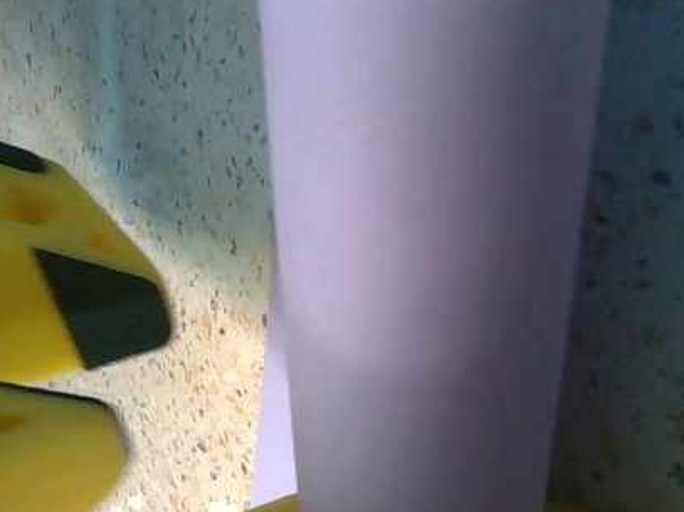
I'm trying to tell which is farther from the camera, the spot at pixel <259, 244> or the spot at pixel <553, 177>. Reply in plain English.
Farther: the spot at pixel <259, 244>
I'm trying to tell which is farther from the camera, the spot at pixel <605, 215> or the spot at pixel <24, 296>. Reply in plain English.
Farther: the spot at pixel <24, 296>
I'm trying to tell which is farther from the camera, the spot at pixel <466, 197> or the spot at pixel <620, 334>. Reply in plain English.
Farther: the spot at pixel <620, 334>
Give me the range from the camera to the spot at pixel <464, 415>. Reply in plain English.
Its depth is about 4.5cm.
